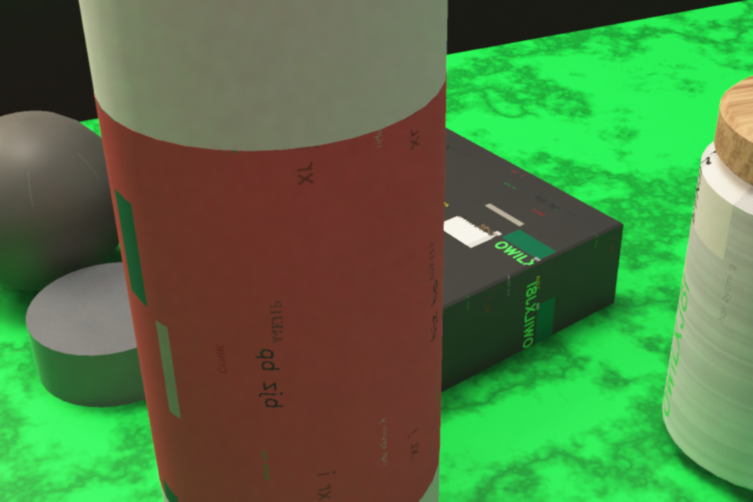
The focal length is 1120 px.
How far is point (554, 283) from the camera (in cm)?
39.3
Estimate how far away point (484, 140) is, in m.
0.539
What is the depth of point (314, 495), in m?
0.261
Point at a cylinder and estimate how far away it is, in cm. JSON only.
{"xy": [86, 338], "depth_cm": 37.4}
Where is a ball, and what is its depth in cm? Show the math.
Pixel: (52, 200)
Opposite edges: (59, 114), (59, 277)
Size in pixels = 277 - 114 = 163 px
True size ≈ 6.1 cm
Depth = focal length × true size / size in pixels = 1120 × 6.1 / 163 = 41.9 cm
